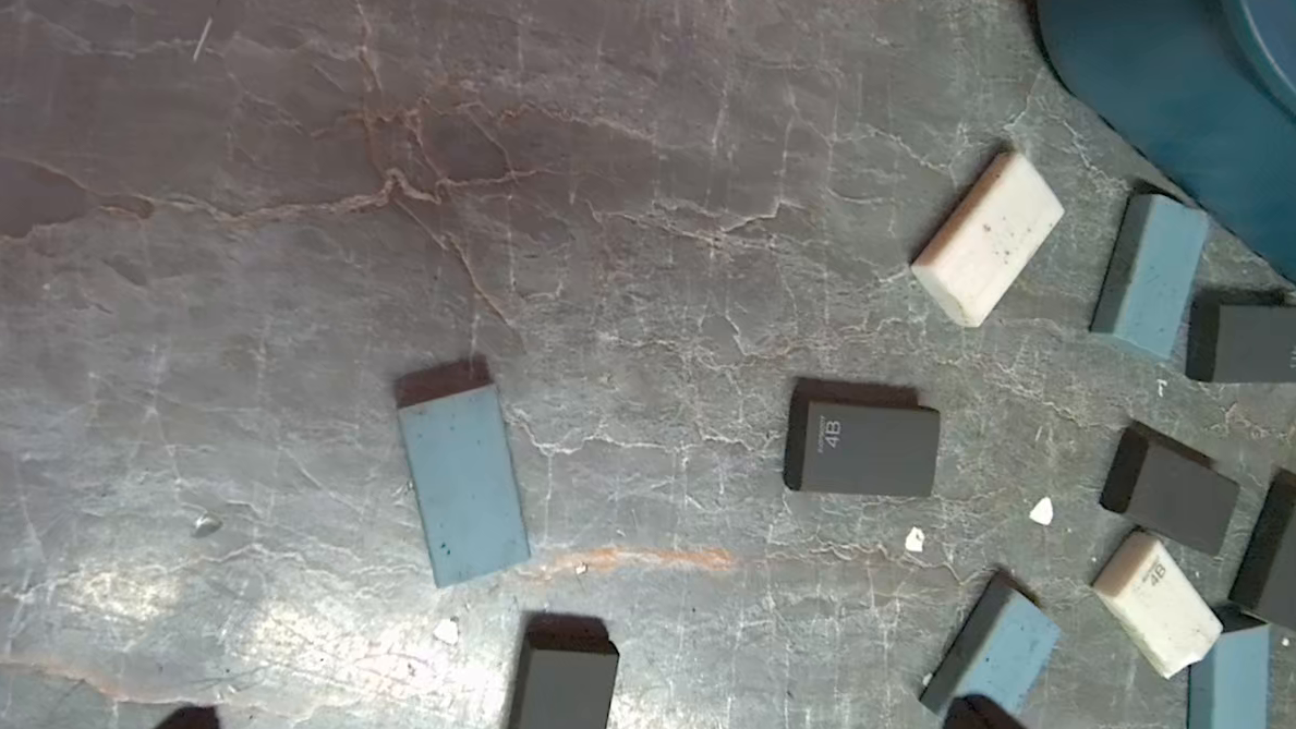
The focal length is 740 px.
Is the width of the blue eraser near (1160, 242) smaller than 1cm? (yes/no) no
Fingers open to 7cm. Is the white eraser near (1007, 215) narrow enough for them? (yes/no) yes
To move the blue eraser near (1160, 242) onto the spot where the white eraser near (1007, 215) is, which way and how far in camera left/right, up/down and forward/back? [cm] left by 5.7, then up by 0.6, then back by 1.5
